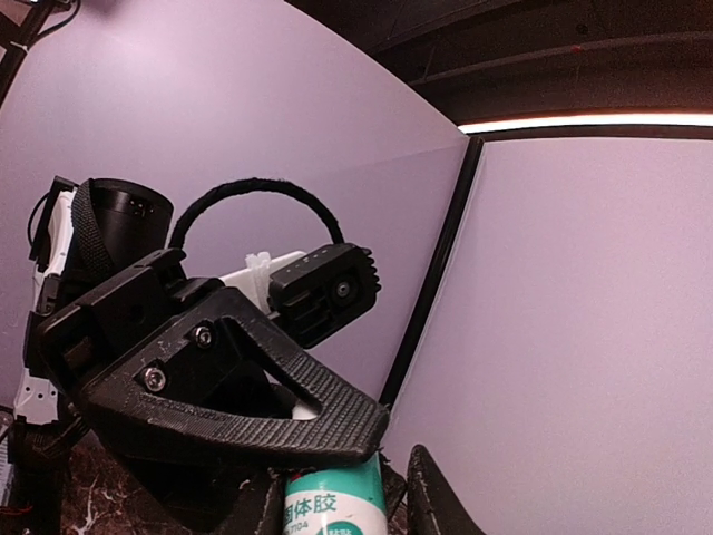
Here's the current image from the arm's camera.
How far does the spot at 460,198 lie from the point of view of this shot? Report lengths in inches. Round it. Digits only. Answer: 38
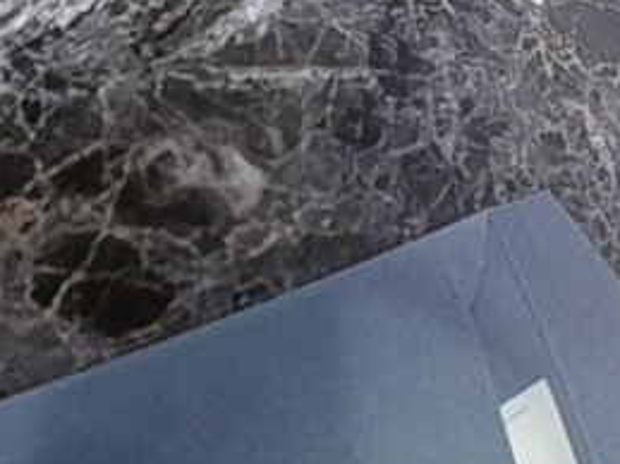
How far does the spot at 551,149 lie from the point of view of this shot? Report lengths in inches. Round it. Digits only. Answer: 7
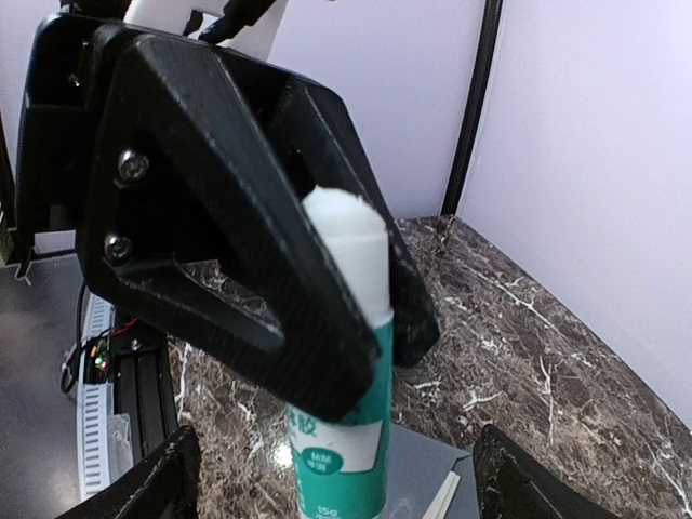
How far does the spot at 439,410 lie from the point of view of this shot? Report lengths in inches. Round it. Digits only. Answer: 17
